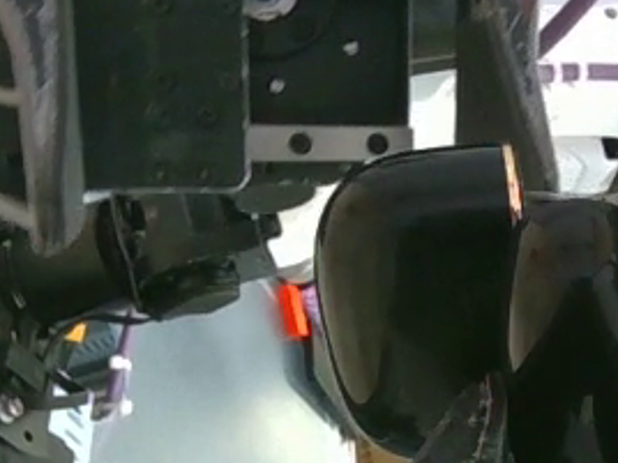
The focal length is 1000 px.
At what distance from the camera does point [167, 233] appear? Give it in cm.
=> 54.7 centimeters
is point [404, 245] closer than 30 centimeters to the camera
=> Yes
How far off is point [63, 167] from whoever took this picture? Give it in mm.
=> 191 millimeters
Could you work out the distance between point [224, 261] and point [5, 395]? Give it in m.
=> 0.124 meters
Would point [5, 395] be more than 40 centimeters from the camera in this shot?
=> Yes
